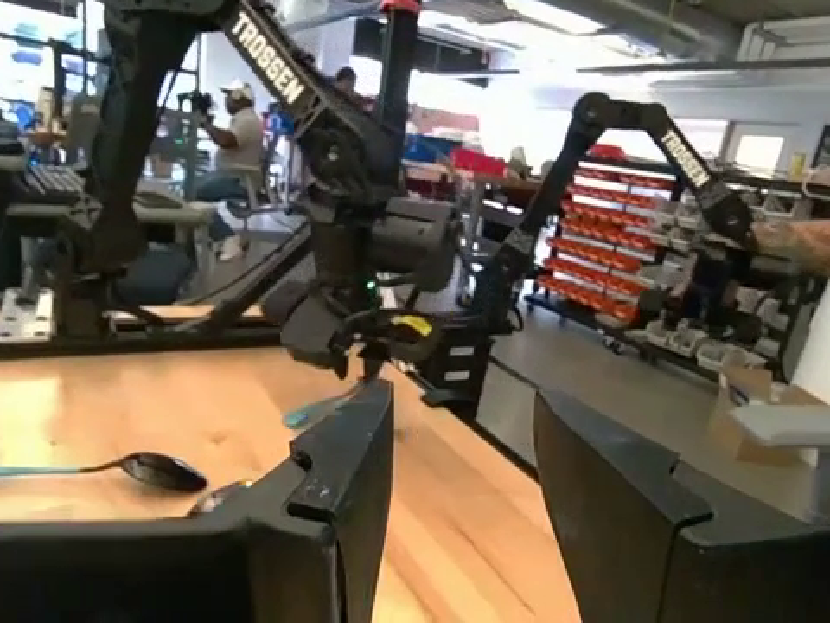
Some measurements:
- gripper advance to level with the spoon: 10.6 in
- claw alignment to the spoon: left 8.5 in, down 8.0 in
